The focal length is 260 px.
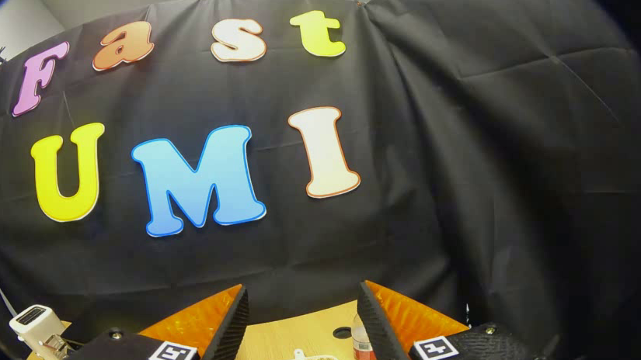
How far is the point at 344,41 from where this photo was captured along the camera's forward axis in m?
0.843

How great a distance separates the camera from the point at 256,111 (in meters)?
0.679

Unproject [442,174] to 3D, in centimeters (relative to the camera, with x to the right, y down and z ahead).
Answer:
(38.1, -2.1, 71.0)

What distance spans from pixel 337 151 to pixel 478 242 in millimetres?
532

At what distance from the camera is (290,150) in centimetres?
69.4

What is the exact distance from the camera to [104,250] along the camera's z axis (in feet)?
1.522

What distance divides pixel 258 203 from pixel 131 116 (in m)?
0.473

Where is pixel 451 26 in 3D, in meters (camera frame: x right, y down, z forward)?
(0.454, -0.577, 0.594)

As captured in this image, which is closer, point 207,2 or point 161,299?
point 161,299

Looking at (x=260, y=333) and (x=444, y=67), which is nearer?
(x=260, y=333)

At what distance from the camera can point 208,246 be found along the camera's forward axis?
0.580m

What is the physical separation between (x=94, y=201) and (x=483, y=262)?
3.735ft

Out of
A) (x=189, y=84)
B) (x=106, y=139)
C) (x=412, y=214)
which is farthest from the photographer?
(x=412, y=214)

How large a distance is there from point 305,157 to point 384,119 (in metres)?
0.332

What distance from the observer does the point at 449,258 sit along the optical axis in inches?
28.04

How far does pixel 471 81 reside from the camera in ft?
1.916

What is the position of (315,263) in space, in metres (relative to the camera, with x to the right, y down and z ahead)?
(-0.012, 0.263, 0.656)

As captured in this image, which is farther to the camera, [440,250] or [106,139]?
[440,250]

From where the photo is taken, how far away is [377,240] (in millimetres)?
730

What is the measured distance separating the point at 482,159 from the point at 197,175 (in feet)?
2.603

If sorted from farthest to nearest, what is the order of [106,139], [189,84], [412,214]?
1. [412,214]
2. [189,84]
3. [106,139]

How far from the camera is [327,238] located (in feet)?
2.232

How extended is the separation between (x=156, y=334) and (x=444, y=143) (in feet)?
2.639
